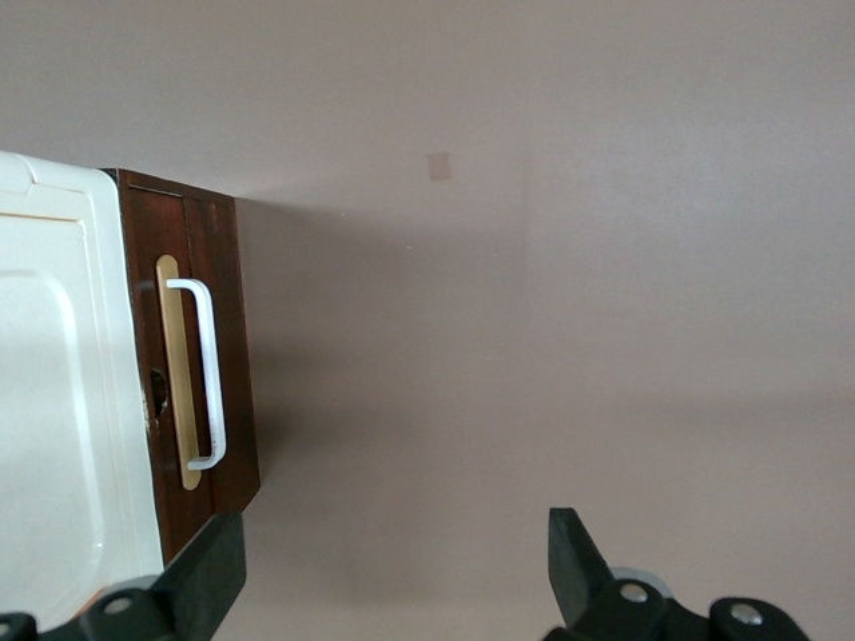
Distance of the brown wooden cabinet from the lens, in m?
0.491 metres.
